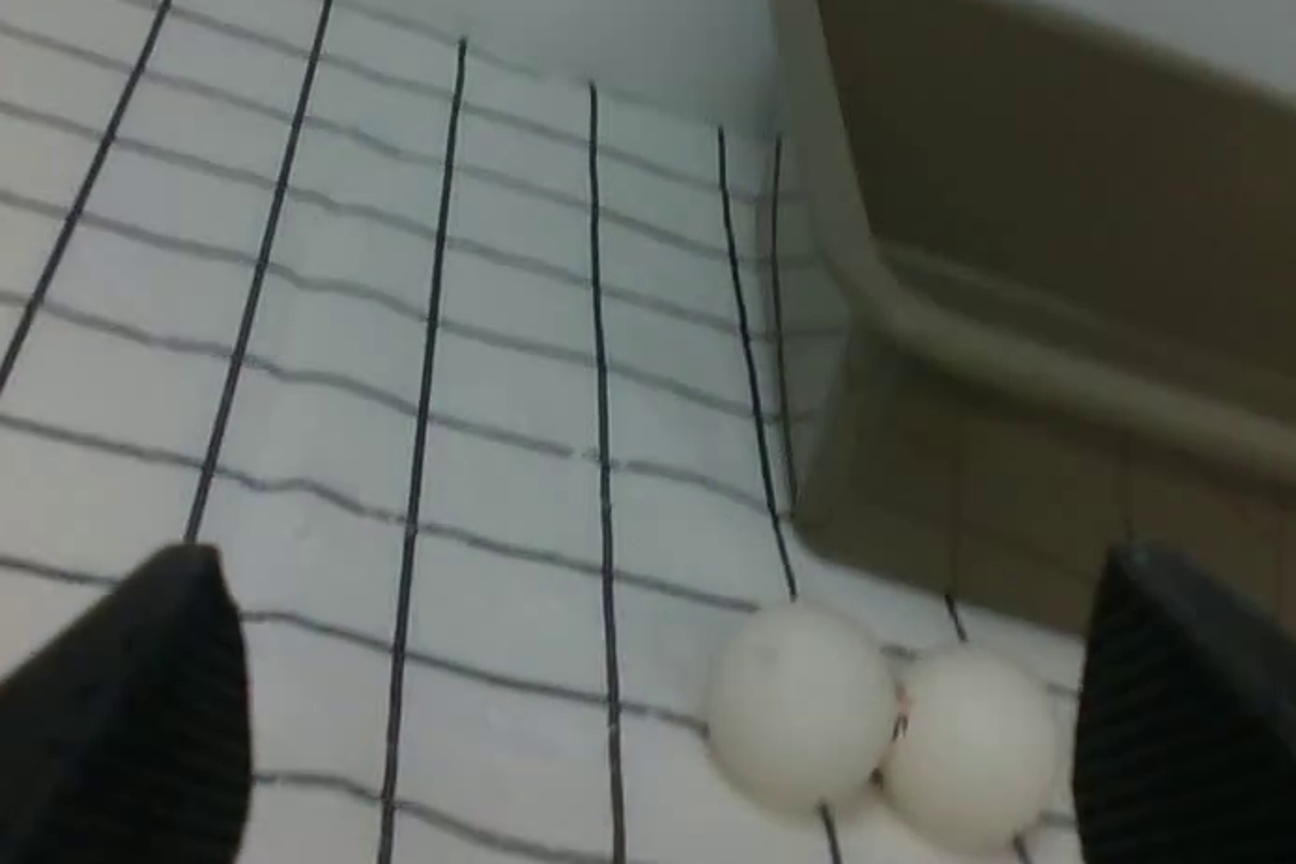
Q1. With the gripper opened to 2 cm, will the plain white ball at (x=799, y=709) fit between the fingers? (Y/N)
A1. N

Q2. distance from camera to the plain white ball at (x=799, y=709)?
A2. 34.2 cm

